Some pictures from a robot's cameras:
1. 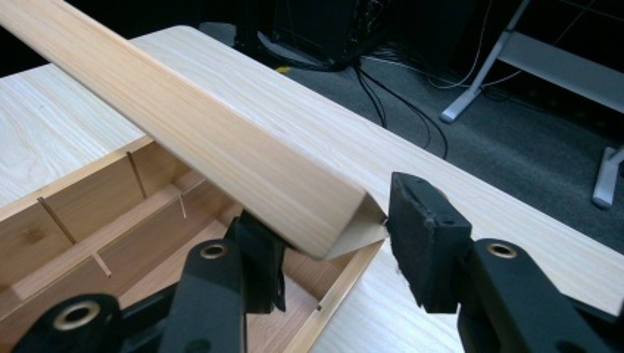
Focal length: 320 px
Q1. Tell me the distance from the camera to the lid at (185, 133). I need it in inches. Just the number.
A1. 3.0

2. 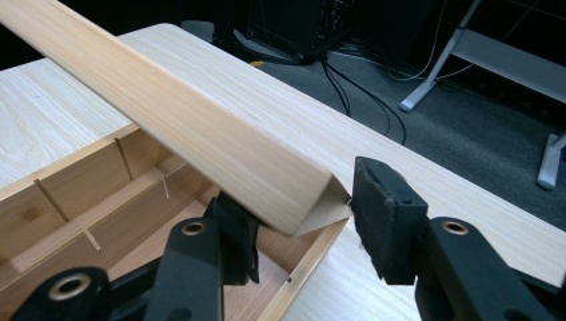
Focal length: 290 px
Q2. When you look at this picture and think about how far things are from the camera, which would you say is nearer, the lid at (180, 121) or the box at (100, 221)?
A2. lid

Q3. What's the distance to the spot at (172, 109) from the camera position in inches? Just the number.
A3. 3.0

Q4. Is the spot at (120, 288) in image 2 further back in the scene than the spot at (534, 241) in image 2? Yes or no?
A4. No.

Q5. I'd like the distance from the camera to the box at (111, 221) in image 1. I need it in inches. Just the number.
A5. 11.7

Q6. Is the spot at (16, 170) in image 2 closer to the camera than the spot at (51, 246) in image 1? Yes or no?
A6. No.

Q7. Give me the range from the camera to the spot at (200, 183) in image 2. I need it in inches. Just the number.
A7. 12.2

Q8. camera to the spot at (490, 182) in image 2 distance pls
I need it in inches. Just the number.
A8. 56.5

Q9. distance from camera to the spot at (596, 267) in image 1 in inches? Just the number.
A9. 14.7

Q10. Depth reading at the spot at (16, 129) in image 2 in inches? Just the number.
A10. 13.9

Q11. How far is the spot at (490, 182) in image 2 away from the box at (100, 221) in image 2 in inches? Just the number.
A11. 66.7

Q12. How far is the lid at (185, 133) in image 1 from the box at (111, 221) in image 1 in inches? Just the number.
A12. 10.9

